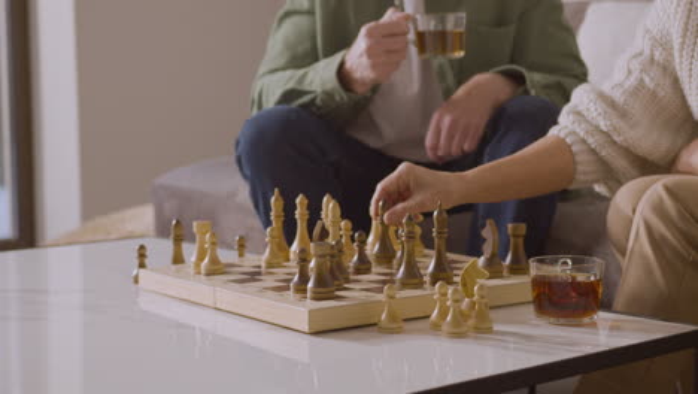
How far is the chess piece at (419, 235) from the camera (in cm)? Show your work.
Endpoints: (418, 215), (420, 256)
True span ≈ 5.4 cm
Span in the image = √((420 − 418)² + (256 − 215)²) = 41 px
Focal length ≈ 1680 px
Distance from the camera = focal length × true span / span in the image = 1680 × 5.4 / 41 = 221.3 cm
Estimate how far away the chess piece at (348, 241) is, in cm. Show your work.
Endpoints: (345, 219), (350, 263)
True span ≈ 5.7 cm
Span in the image = √((350 − 345)² + (263 − 219)²) = 44 px
Distance from the camera = focal length × true span / span in the image = 1680 × 5.7 / 44 = 217.6 cm
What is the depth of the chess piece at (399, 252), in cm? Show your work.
Endpoints: (401, 228), (397, 271)
True span ≈ 5.4 cm
Span in the image = √((401 − 397)² + (271 − 228)²) = 43 px
Distance from the camera = focal length × true span / span in the image = 1680 × 5.4 / 43 = 211.0 cm
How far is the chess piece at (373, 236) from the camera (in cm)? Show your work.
Endpoints: (378, 217), (369, 254)
True span ≈ 5.1 cm
Span in the image = √((378 − 369)² + (254 − 217)²) = 38 px
Distance from the camera = focal length × true span / span in the image = 1680 × 5.1 / 38 = 225.5 cm
